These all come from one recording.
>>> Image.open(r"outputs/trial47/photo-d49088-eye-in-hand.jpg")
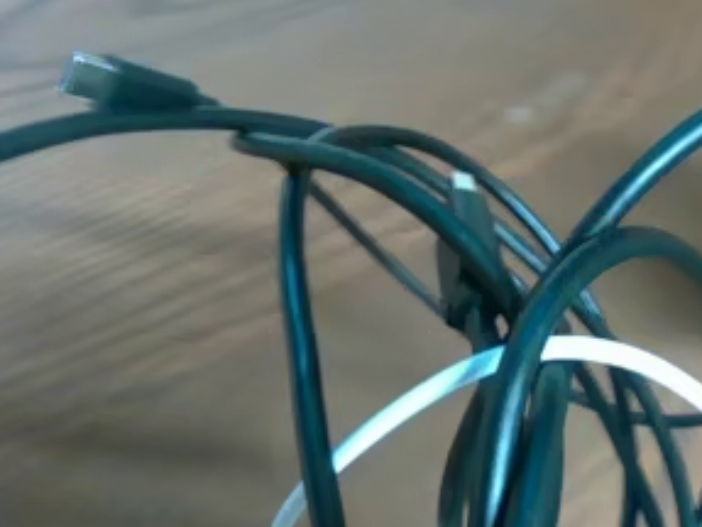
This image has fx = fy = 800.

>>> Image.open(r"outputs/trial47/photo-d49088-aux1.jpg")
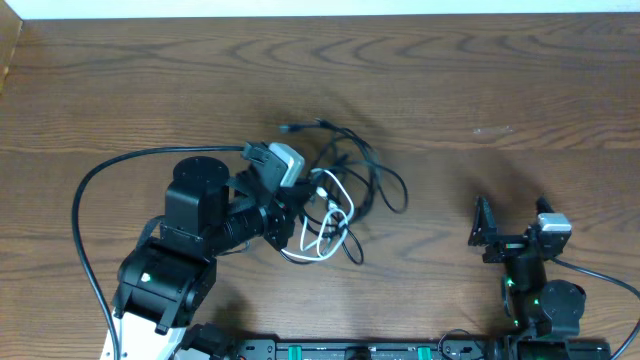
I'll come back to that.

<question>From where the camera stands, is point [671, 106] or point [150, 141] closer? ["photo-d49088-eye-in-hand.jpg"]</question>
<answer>Point [150, 141].</answer>
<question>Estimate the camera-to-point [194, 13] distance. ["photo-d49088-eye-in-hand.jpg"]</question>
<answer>563 millimetres.</answer>
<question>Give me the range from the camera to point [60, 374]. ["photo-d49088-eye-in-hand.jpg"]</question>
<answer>404 millimetres.</answer>
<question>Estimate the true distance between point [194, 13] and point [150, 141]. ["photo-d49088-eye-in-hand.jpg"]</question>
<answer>117 millimetres.</answer>
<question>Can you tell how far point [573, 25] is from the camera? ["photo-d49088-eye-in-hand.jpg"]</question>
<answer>613 millimetres.</answer>
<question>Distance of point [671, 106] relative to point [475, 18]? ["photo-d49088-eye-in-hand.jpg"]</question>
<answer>162 millimetres.</answer>
